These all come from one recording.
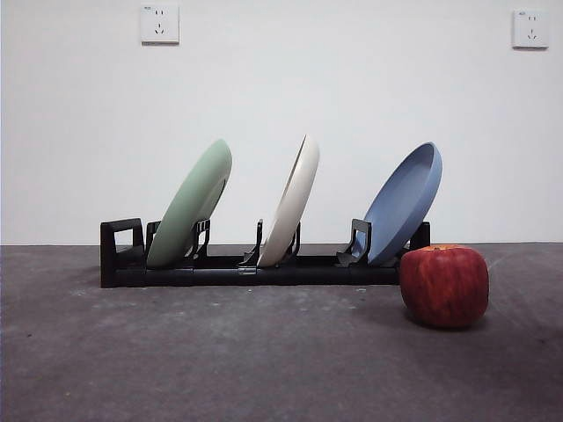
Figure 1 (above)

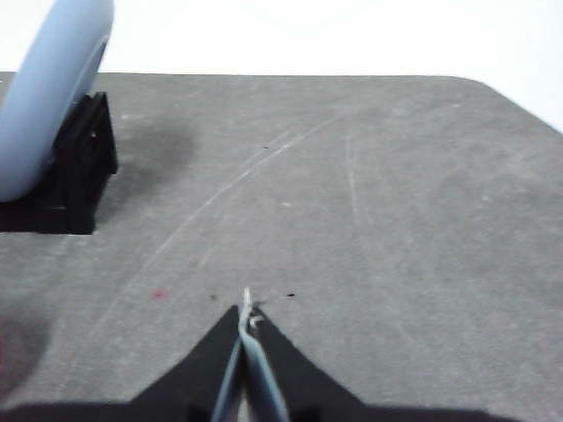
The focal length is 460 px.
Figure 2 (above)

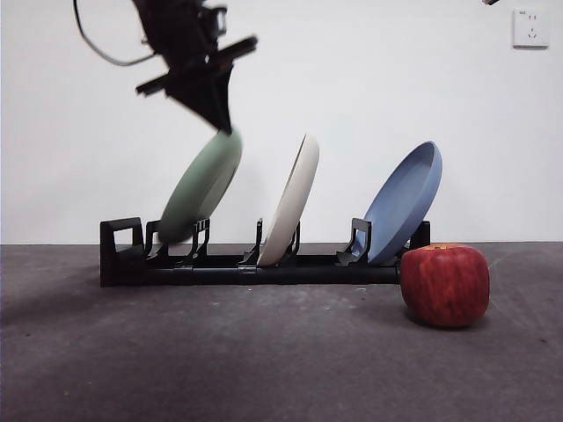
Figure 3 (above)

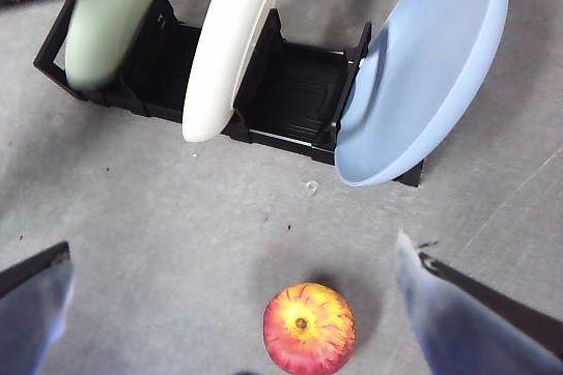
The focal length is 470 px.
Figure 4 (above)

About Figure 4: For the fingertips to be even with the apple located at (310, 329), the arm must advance 0.165 metres.
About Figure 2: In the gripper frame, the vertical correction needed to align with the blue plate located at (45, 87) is 0.052 metres up.
